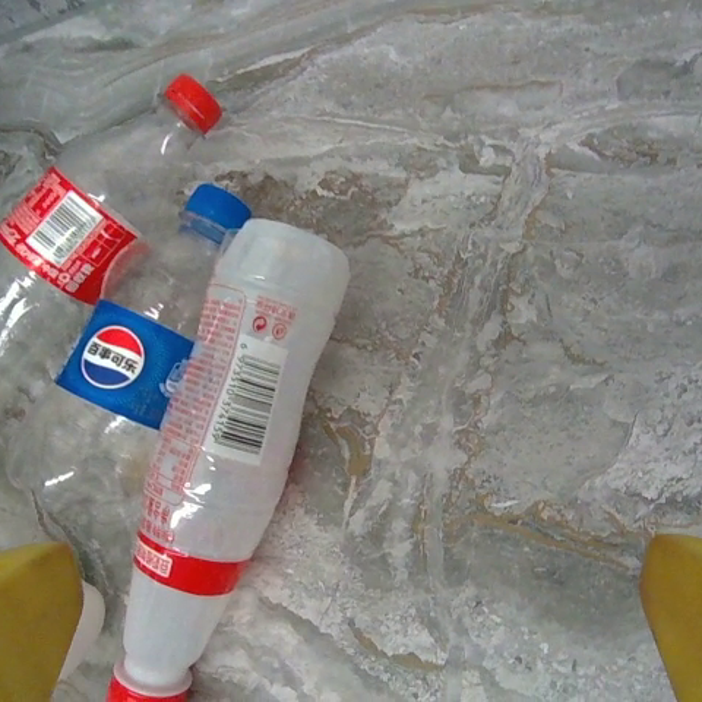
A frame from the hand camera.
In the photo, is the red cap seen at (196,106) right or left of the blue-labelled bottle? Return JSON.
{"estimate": "right"}
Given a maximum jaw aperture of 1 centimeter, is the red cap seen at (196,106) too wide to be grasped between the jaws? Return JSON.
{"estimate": true}
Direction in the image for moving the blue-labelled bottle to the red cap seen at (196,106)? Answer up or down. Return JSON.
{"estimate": "up"}
